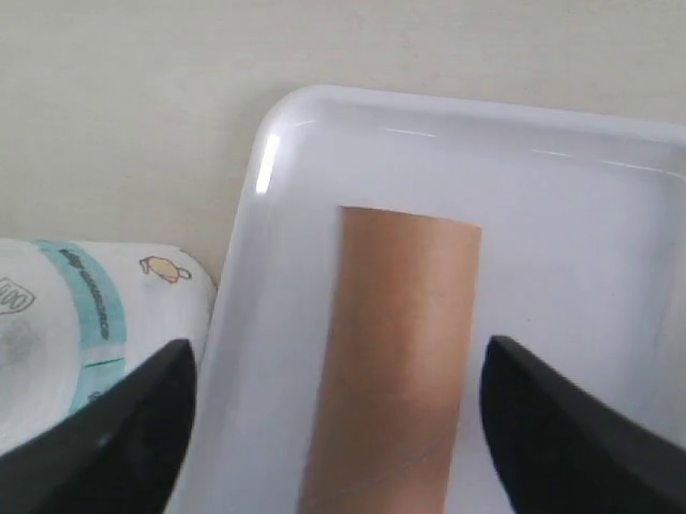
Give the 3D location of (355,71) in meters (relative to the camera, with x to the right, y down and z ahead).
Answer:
(0.006, -0.075, 0.243)

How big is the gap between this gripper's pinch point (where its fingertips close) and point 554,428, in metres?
0.048

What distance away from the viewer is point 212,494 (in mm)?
243

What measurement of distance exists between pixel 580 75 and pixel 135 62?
231mm

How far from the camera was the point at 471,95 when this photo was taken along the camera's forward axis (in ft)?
0.722

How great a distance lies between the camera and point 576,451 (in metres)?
0.080

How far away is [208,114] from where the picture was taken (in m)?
0.276

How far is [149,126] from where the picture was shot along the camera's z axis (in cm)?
29.1

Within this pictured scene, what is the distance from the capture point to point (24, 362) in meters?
0.172

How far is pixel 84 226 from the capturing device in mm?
304

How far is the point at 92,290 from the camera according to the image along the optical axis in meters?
0.205

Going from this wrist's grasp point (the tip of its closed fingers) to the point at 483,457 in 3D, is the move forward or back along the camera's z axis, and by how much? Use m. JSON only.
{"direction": "forward", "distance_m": 0.084}

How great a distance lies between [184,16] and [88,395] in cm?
20.0

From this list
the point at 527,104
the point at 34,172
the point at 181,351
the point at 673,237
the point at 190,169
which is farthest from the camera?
the point at 34,172

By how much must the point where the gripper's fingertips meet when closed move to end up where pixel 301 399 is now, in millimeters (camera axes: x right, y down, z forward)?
(-17, 42, 117)

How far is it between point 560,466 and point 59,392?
0.546 feet

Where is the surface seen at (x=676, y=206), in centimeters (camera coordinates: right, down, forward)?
(11.7, -1.0, 18.6)

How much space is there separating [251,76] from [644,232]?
189 mm

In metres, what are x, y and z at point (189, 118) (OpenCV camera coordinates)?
(-0.081, -0.062, 0.281)

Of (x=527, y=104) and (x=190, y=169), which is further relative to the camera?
(x=190, y=169)

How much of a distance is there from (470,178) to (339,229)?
0.201ft

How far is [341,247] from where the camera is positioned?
23.6 centimetres

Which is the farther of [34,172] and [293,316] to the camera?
[34,172]

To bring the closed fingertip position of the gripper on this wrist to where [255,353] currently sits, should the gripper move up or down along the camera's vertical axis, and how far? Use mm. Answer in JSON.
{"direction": "down", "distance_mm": 23}

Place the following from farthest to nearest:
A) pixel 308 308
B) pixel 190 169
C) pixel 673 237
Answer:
pixel 190 169 > pixel 308 308 > pixel 673 237

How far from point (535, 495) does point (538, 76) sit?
166mm

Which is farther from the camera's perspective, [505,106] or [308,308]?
[308,308]
